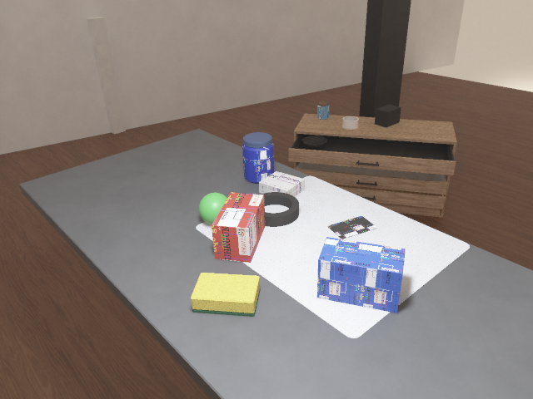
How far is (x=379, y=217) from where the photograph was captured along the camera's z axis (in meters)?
0.941

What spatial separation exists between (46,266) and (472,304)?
2.158 m

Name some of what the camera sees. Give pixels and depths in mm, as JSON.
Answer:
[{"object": "box", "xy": [281, 184], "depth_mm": 1024}, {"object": "sponge", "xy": [226, 294], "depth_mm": 701}]

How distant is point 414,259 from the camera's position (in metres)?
0.812

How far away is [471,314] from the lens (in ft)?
2.263

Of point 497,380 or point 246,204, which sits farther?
point 246,204

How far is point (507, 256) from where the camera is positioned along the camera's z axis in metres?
2.253

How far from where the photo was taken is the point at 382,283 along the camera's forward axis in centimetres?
67.7

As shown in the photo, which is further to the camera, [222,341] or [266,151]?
[266,151]

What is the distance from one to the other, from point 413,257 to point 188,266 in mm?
409

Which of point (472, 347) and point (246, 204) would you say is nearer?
point (472, 347)

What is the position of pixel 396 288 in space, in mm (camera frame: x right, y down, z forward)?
(195, 132, 672)

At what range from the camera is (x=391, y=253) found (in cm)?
69.9

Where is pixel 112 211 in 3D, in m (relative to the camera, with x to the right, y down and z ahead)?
(-0.343, 0.027, 0.998)

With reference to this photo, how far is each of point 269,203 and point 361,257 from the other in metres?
0.343

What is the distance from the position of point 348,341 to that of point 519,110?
168.74 inches

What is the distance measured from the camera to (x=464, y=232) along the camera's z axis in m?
2.451

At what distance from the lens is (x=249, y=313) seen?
27.48 inches
